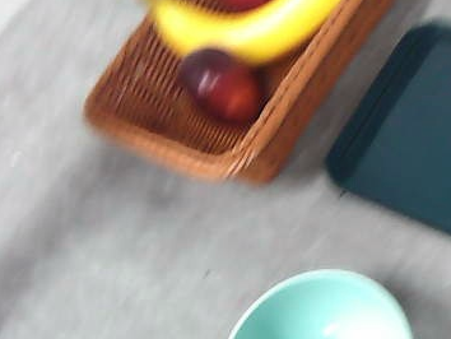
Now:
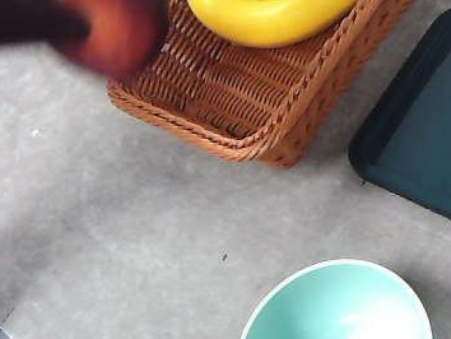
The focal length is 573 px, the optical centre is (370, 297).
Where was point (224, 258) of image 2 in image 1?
[207, 273]
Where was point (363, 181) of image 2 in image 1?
[342, 192]
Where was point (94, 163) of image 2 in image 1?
[75, 186]
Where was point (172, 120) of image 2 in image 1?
[149, 141]
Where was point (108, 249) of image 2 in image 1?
[91, 269]
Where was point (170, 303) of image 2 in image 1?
[154, 321]
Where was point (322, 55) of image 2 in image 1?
[296, 71]
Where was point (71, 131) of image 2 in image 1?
[52, 154]
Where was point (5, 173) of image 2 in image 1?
out of view
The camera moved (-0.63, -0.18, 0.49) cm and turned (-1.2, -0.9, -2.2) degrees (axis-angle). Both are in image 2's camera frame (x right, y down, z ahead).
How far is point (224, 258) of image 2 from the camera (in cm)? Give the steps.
Same point in image 1: (207, 273)
Lens distortion: small
With the camera's turn undone = (207, 273) rotated by (1.2, 0.9, 2.2) degrees = (218, 255)
Disparity in x = 218 - 224 = -6 px, too small to triangulate
Depth ≈ 44.4 cm
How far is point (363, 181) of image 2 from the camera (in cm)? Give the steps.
Same point in image 1: (342, 192)
Lens distortion: small
With the camera's turn undone = (342, 192) rotated by (1.2, 0.9, 2.2) degrees = (355, 179)
Disparity in x = 355 - 363 = -8 px, too small to triangulate
Depth ≈ 42.7 cm
